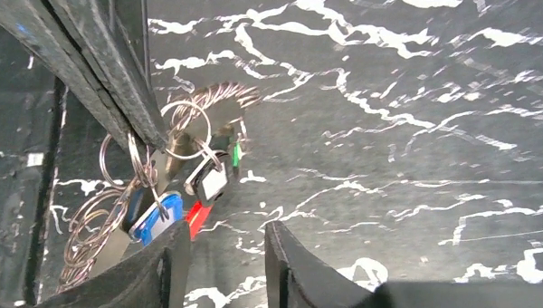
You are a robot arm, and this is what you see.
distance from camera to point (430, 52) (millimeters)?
Its depth is about 328 mm.

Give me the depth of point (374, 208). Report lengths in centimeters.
Looks like 26.9 cm.

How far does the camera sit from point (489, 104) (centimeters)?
It's about 31.4 cm away.

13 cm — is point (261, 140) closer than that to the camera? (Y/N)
N

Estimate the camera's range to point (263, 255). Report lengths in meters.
0.247 m, roughly.

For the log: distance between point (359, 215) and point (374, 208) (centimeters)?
1.1 cm

